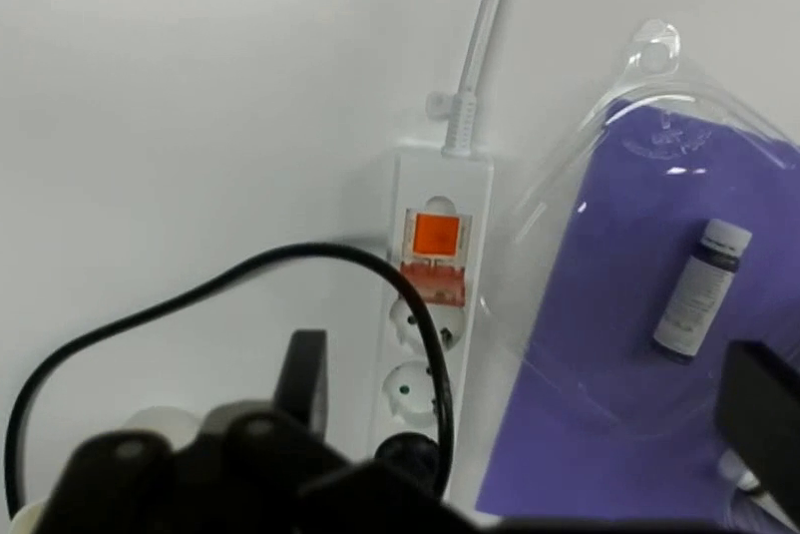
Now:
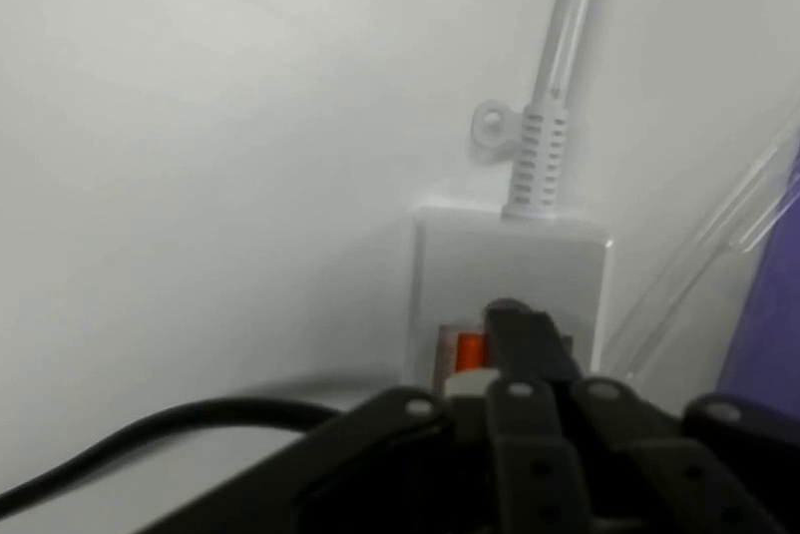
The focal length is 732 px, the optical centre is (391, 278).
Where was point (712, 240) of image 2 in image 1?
[557, 164]
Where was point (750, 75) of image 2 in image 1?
[578, 76]
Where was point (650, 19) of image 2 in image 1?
[526, 45]
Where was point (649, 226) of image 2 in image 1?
[523, 156]
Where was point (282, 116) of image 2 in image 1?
[326, 92]
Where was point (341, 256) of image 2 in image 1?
[357, 169]
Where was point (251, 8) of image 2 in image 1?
[310, 32]
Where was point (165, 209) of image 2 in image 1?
[261, 141]
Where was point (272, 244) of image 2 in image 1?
[320, 162]
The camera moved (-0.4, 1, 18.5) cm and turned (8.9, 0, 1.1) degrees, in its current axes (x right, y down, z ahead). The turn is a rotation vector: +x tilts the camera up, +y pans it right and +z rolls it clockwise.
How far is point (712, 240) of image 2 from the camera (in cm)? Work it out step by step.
Same point in image 1: (557, 164)
Lens distortion: small
Corrected for the turn = (557, 164) rotated by (-8.9, 0, -1.1) degrees = (554, 275)
Shift in x = 554 - 712 = -158 px
Pixels from centre = 554 - 391 = 163 px
Depth = (focal length × move right - pixels from centre × move ahead) / shift = (732 × (-0.4) - 163 × 18.5) / (-158) = (-292.8 - 3015.5) / (-158) = -3308.3 / (-158) = 20.9 cm
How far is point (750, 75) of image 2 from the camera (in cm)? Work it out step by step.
Same point in image 1: (578, 76)
Lens distortion: small
Corrected for the turn = (578, 76) rotated by (-8.9, 0, -1.1) degrees = (570, 191)
Shift in x = 570 - 750 = -180 px
Pixels from centre = 570 - 391 = 179 px
Depth = (focal length × move right - pixels from centre × move ahead) / shift = (732 × (-0.4) - 179 × 18.5) / (-180) = (-292.8 - 3311.5) / (-180) = -3604.3 / (-180) = 20.0 cm
